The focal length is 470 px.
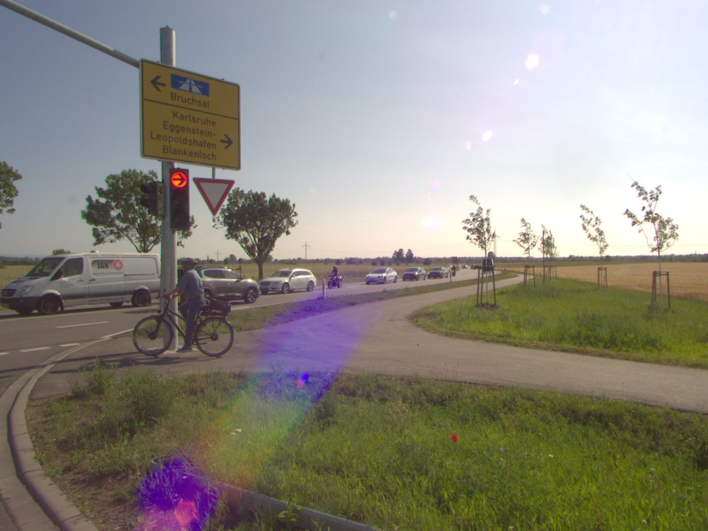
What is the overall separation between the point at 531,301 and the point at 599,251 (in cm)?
1510

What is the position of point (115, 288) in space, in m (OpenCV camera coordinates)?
(-9.85, 0.92, 19.76)

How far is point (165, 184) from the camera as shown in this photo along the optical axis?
38.7 meters

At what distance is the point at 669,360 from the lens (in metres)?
9.42

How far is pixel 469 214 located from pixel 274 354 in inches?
570

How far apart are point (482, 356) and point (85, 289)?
632 inches

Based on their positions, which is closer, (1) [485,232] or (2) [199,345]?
(2) [199,345]

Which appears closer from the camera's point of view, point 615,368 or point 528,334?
point 615,368

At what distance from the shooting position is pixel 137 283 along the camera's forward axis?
20.6 metres

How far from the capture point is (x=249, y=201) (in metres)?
47.3

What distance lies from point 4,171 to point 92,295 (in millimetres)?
15490

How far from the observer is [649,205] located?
70.7ft

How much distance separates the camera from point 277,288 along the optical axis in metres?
29.0

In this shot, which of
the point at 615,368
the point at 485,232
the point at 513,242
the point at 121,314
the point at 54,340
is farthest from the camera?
the point at 513,242

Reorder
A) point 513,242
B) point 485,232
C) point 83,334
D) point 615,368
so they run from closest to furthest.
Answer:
point 615,368 → point 83,334 → point 485,232 → point 513,242

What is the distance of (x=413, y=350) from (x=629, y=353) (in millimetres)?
4552

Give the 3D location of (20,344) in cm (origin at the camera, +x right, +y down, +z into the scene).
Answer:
(-690, 157, 993)

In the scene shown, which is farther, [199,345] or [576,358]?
[576,358]

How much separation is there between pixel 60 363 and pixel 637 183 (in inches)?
928

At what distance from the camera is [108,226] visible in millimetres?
37031

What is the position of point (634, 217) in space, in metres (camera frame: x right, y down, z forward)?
(13.22, -2.19, 22.05)

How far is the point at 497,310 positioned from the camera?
2030cm

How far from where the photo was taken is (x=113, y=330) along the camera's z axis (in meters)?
12.3
